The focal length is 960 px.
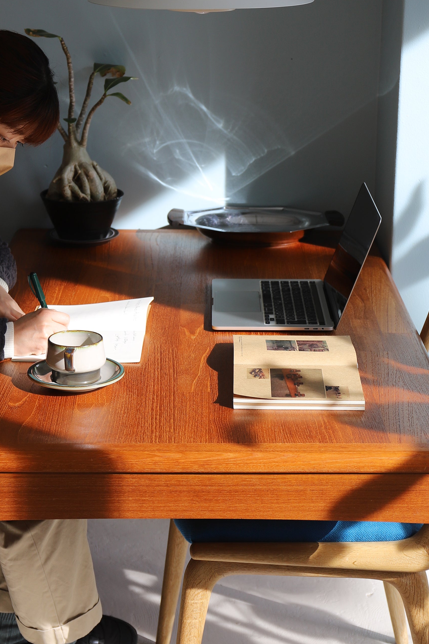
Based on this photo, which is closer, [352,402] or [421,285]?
[352,402]

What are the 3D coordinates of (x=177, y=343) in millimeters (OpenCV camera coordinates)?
(-72, 41, 1862)

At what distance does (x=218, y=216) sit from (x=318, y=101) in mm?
434

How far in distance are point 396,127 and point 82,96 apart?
3.00ft

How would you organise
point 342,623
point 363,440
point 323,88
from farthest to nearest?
point 323,88 → point 342,623 → point 363,440

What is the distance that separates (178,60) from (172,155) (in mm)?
265

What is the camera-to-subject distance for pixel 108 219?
8.47ft

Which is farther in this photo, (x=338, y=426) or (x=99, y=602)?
(x=99, y=602)

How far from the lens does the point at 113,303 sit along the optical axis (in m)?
2.06

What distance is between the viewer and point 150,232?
2.71 metres

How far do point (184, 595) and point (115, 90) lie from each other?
5.01 ft

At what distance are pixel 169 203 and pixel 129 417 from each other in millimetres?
1384

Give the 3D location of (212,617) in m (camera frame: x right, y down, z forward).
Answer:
(0.00, 0.71, 2.31)

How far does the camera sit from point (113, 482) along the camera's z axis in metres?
1.44

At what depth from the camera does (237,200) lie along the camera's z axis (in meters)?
2.81

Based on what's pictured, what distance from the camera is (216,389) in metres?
1.64

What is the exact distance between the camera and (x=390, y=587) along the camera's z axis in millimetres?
2141

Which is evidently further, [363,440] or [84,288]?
[84,288]

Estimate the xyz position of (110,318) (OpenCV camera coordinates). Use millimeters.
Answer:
(-212, -6, 1958)

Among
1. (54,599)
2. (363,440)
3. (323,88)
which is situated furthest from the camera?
(323,88)

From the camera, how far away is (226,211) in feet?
8.93

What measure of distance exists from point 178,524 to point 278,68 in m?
1.46

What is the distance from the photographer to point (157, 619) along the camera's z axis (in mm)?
2308
